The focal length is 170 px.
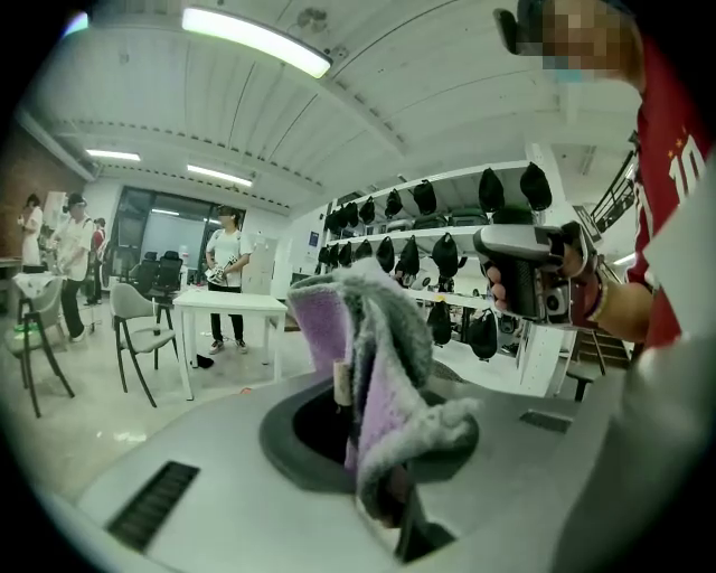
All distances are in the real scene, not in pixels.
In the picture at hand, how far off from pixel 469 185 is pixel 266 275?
4.534 metres

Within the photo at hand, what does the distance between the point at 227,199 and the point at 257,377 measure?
436.0 centimetres

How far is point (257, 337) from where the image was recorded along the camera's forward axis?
2284 millimetres

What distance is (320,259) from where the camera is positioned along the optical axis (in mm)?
1856

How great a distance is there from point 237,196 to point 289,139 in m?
2.696

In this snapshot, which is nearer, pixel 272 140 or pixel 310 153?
pixel 272 140

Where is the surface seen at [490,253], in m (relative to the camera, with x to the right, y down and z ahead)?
(0.131, -0.032, 0.146)

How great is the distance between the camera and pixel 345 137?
182.1 centimetres

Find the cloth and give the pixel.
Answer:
(385, 368)

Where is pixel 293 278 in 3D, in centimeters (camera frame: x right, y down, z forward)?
(-203.6, -19.4, 482.4)

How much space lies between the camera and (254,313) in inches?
43.38

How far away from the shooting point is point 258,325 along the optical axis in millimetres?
2790

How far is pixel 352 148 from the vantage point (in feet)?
6.679

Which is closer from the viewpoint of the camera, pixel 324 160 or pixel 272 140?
pixel 272 140

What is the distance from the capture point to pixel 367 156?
7.118 ft

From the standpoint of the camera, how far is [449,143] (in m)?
1.493

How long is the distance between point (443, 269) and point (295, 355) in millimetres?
1991

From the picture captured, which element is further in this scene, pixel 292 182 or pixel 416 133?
pixel 292 182
